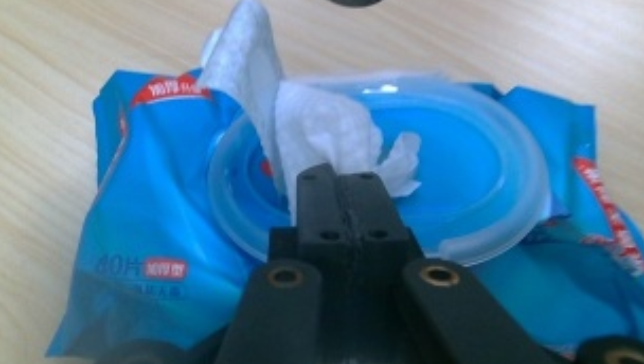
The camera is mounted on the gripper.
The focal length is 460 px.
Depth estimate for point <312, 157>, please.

around 11.7 centimeters

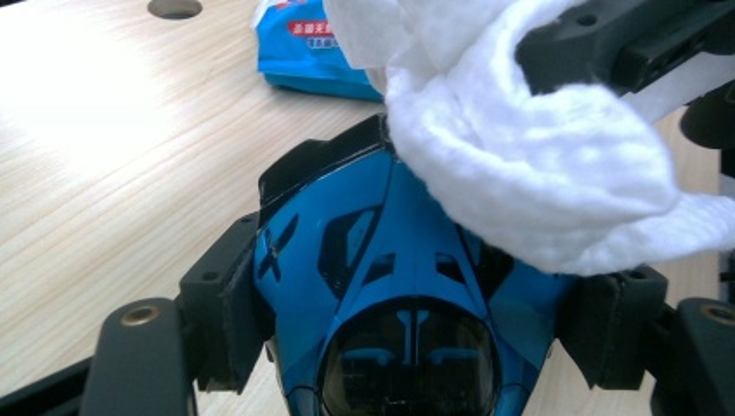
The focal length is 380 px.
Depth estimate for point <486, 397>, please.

around 7.5 centimeters

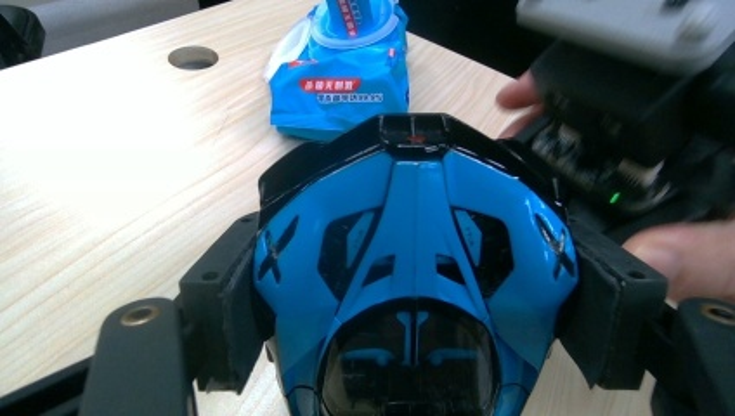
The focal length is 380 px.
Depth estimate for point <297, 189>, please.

around 7.1 centimeters

